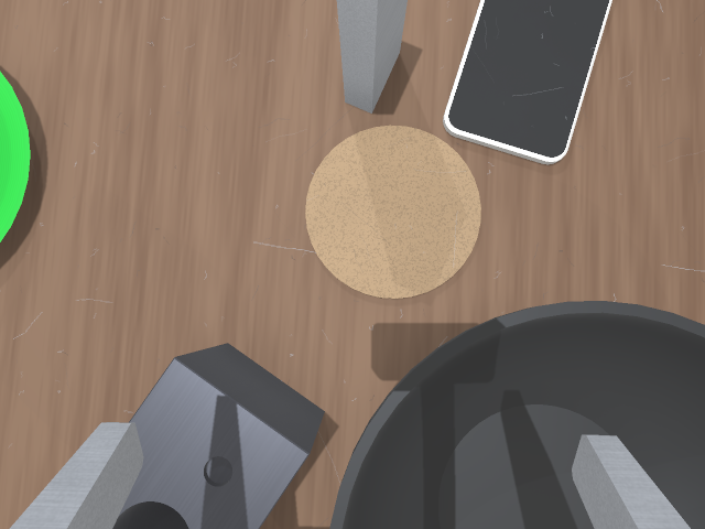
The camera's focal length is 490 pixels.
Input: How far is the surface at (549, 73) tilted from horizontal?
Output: about 0 degrees
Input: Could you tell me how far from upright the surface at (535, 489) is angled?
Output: about 90 degrees
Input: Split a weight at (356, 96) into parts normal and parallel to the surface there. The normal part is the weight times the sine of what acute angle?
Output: about 0 degrees
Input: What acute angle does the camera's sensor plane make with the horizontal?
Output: about 5 degrees
